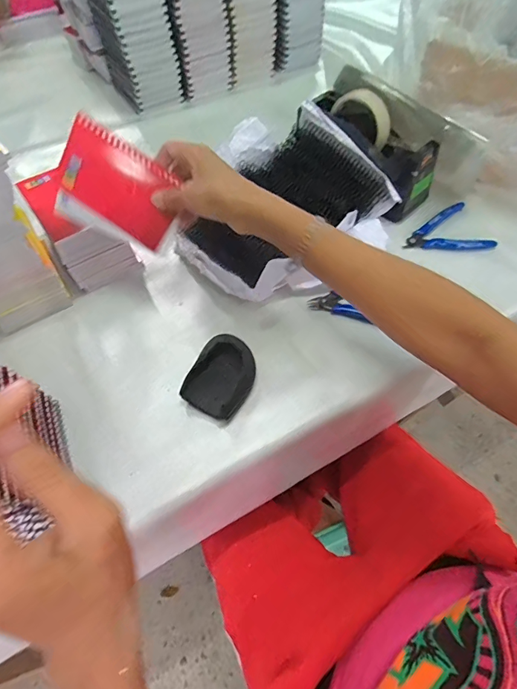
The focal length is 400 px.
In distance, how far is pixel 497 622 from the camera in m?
0.272

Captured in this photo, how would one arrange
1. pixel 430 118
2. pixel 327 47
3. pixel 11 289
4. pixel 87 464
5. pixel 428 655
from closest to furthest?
pixel 428 655 < pixel 87 464 < pixel 11 289 < pixel 430 118 < pixel 327 47

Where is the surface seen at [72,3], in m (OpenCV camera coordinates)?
(-0.328, -0.600, 0.702)

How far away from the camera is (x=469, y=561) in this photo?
1.437 ft

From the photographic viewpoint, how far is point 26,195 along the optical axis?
478mm

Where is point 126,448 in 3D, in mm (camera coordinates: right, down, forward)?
(-132, 104, 398)

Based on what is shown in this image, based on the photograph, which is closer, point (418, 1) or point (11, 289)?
point (11, 289)

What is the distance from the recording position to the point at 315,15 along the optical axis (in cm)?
72.6

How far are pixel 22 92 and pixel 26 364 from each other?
611mm

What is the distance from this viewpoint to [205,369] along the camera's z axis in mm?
419

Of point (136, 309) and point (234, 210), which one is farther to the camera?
point (136, 309)

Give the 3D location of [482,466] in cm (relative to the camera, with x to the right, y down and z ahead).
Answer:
(61.8, 33.7, 109.7)

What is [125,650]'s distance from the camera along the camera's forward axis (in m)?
0.195

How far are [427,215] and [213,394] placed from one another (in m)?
0.394

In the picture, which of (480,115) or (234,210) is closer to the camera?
(234,210)

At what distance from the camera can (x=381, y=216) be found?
54.7 cm

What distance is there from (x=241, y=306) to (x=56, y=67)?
71.2 cm

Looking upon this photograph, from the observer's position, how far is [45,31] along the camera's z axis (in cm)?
86.5

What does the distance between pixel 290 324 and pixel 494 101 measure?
1.140 feet

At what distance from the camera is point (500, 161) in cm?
51.0

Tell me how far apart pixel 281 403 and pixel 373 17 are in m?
0.911

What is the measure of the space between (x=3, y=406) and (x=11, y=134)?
72.3cm

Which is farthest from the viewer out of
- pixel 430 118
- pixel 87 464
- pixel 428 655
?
pixel 430 118
